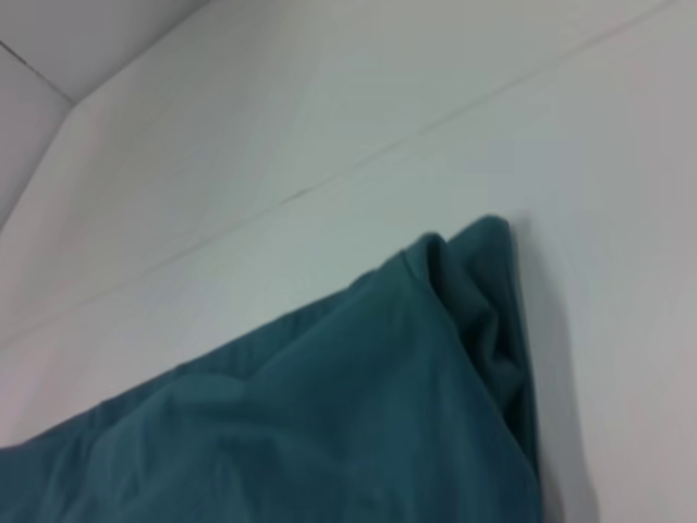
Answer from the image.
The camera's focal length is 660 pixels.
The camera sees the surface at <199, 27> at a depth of 1.023 m.
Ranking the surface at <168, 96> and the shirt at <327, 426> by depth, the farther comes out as the surface at <168, 96>.
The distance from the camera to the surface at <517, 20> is 0.479 m.
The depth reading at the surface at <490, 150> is 0.413 m.
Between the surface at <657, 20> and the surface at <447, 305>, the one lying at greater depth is the surface at <657, 20>.
